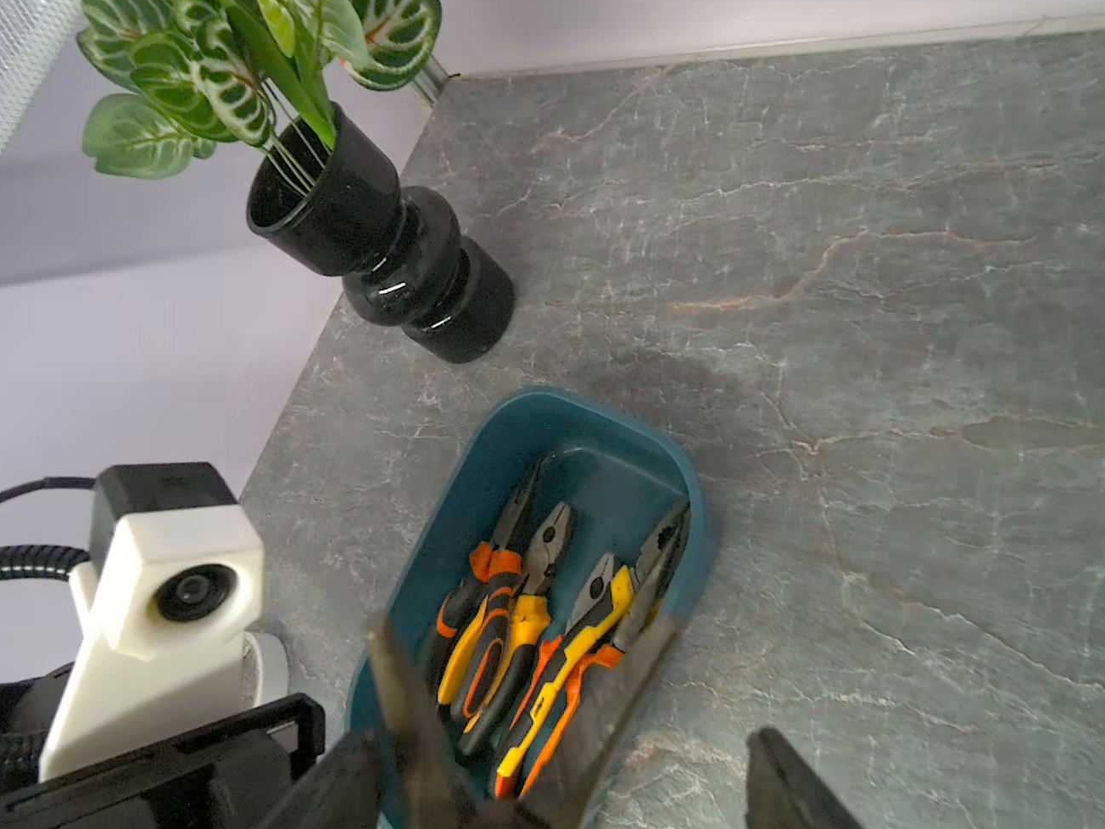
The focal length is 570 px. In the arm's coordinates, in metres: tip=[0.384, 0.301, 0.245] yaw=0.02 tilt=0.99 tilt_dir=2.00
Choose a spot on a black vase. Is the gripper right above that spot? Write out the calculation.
Black vase: at (366, 232)
Spot straight below the gripper: (806, 733)
Error right in the picture ≈ -0.197 m
Error up in the picture ≈ 0.268 m
Picture right, in the arm's axes = (cos(yaw), sin(yaw)) = (cos(0.02), sin(0.02)) = (1.000, 0.020)
Picture up, in the arm's axes = (-sin(yaw), cos(yaw)) = (-0.020, 1.000)
Move = error right × picture right + error up × picture up = -0.197 × (1.000, 0.020) + 0.268 × (-0.020, 1.000) = (-0.202, 0.264) m
New position = tip + move = (0.384, 0.301) + (-0.202, 0.264) = (0.182, 0.565) m
Distance to move = √((-0.202)² + 0.264²) = 0.332 m
Lined up (within 0.02 m)? 0.332 ≥ 0.02, so no
